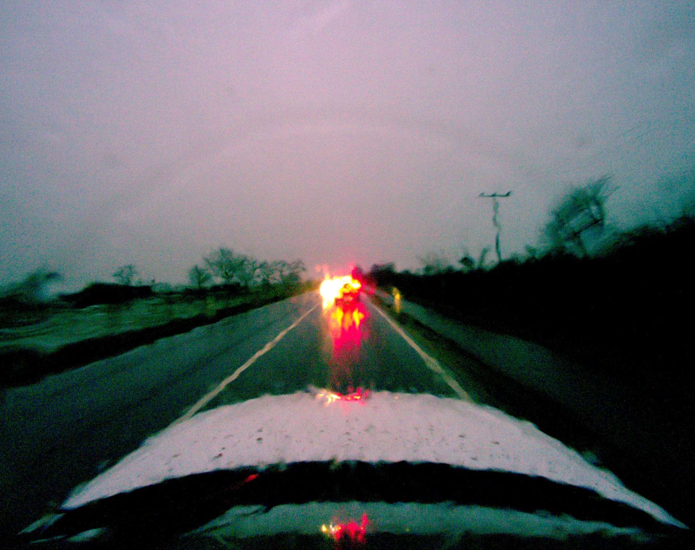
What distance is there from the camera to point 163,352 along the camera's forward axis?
6.94 m

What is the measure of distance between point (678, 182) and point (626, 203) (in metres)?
1.19

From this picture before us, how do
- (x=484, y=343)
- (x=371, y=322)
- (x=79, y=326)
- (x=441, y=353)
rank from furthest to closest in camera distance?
(x=79, y=326) > (x=371, y=322) > (x=484, y=343) > (x=441, y=353)

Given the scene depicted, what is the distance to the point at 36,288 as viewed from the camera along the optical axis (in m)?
37.9

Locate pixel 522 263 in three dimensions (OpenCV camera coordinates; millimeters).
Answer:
(23659, -1564, 40785)

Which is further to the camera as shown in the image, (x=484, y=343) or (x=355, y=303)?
(x=355, y=303)

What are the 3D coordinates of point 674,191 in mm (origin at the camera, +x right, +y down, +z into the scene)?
(6339, -1589, 5899)

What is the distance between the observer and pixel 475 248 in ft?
57.7

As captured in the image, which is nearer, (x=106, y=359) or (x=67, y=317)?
(x=106, y=359)

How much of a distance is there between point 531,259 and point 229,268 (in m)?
55.0

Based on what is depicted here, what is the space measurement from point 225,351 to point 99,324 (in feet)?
62.1

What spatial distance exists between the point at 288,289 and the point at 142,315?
77.0 feet

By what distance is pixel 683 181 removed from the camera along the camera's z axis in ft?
19.2

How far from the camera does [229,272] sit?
203 feet

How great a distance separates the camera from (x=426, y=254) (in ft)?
75.6

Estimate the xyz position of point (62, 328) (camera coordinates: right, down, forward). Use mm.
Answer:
(-17843, 3277, 18520)

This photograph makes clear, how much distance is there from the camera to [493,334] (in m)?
8.73

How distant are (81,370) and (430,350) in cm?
707

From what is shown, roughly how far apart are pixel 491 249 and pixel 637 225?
9786 millimetres

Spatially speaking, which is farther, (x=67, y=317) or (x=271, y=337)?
(x=67, y=317)

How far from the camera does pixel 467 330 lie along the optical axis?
9.20 metres

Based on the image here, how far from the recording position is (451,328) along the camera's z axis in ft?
31.9

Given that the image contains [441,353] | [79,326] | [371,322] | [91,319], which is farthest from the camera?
[91,319]
